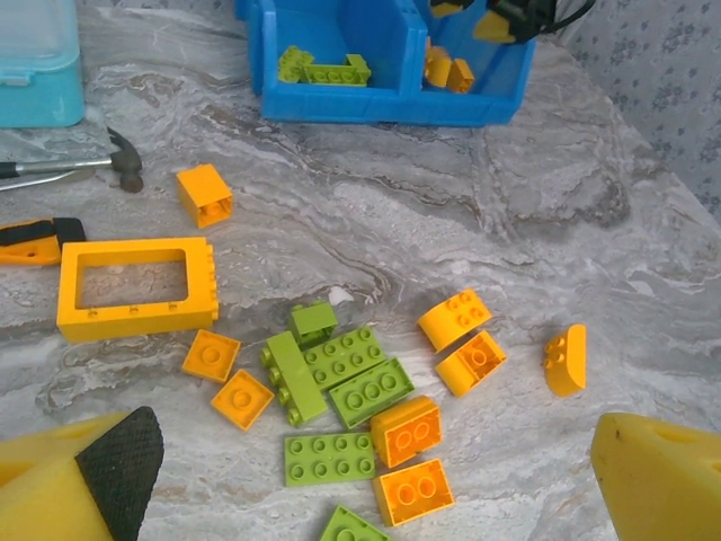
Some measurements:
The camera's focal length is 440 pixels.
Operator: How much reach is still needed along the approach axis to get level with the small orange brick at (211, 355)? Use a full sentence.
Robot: Projected onto the approach axis, the distance from the fingertips to the small orange brick at (211, 355) comes to 19.5 cm.
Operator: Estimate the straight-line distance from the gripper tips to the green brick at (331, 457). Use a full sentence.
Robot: Measured from the fingertips, the green brick at (331, 457) is 23.9 cm away.
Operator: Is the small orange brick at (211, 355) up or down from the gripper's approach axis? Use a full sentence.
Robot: In the end effector's frame, pointing straight at the small orange brick at (211, 355) requires the gripper to move down.
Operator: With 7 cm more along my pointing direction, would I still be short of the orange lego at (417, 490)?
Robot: yes
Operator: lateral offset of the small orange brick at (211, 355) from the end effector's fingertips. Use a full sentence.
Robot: Centering the tool tip on the small orange brick at (211, 355) calls for a sideways translation of 11.7 cm to the left.
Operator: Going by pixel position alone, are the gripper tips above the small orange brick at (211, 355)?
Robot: No.
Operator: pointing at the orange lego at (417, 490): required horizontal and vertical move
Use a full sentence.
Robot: To face the orange lego at (417, 490) head-on, the hand should translate 3.3 cm to the right and 19.6 cm down.
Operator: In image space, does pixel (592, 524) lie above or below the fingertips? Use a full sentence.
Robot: Pixel (592, 524) appears below the fingertips in the picture.
